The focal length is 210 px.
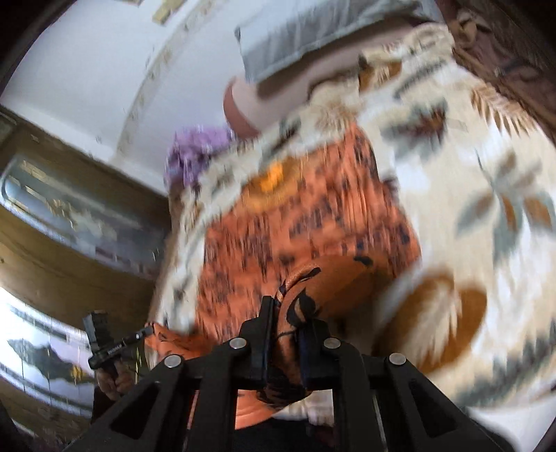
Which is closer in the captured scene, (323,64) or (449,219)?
(449,219)

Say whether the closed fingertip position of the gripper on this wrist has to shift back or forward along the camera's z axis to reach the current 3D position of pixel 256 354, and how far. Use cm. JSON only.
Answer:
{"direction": "back", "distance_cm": 5.3}

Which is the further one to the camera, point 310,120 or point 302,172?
point 310,120

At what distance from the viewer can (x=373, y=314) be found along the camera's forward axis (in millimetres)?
219

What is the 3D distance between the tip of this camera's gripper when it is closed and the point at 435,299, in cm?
17.2

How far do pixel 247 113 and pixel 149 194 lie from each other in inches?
39.23

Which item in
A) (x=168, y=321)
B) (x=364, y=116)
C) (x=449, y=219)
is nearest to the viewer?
(x=449, y=219)

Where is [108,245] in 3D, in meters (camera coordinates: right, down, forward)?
(-1.013, 0.012, 0.944)

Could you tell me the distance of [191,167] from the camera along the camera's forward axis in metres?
0.786

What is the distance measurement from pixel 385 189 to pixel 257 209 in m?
0.276

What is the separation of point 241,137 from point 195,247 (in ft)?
1.399

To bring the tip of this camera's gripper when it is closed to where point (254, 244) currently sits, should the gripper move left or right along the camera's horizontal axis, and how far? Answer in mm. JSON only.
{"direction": "left", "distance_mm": 50}

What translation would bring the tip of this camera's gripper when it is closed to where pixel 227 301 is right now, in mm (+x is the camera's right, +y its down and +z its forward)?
(-107, 77, 267)

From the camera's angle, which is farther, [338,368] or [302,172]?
[302,172]

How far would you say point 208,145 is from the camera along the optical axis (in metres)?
0.714

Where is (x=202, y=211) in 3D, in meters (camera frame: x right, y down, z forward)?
(-0.281, -0.116, 0.713)

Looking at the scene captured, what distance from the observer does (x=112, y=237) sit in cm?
97.7

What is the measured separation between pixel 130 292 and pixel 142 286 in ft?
0.286

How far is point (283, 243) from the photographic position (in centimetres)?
34.4

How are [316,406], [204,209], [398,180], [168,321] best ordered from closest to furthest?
[316,406], [398,180], [168,321], [204,209]

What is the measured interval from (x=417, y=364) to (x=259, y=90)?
75.4 cm

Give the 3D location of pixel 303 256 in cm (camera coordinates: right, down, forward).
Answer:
(3.4, 1.9, 31.5)

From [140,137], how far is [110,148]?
303 mm

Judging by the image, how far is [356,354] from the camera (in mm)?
69

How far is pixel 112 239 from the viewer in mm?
972

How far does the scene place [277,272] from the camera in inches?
13.32

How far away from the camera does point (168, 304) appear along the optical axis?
64.1 cm
